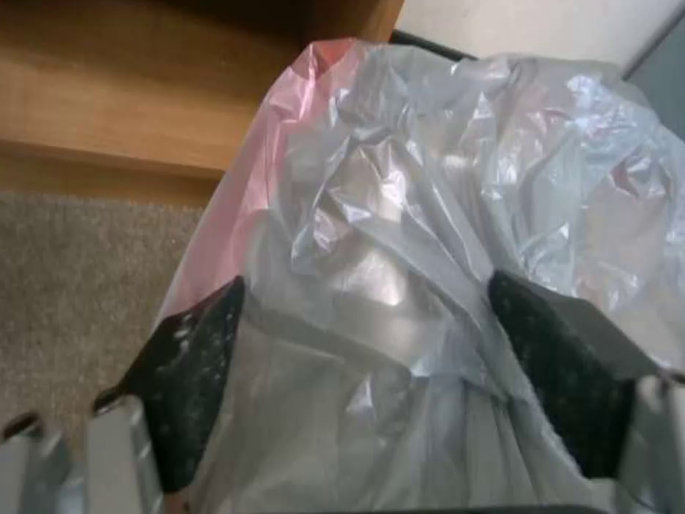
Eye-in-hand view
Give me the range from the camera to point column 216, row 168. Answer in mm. Roughly 365 mm.
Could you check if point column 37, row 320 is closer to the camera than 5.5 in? No.
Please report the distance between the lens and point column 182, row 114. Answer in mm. Roughly 374 mm.
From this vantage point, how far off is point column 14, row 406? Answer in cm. Roughly 28.5 cm.
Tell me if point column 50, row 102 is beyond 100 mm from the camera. Yes.
